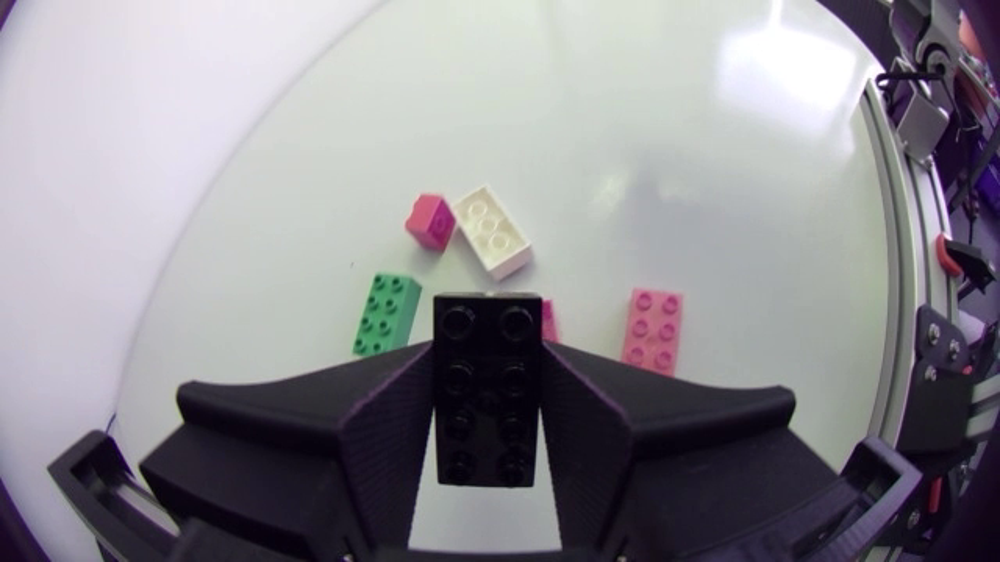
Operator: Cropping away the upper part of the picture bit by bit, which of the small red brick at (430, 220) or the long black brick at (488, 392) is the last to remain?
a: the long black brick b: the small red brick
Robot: a
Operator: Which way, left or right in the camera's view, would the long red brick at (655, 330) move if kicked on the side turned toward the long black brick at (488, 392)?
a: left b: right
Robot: b
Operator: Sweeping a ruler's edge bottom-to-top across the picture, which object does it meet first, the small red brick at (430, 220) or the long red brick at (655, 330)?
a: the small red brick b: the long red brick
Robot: b
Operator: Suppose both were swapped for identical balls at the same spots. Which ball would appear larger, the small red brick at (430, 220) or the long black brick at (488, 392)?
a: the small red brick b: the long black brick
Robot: b
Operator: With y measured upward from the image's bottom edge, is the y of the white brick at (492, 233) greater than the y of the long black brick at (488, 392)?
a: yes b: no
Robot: a
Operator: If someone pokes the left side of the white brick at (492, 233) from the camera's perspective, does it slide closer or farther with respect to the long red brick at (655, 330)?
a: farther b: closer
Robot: b
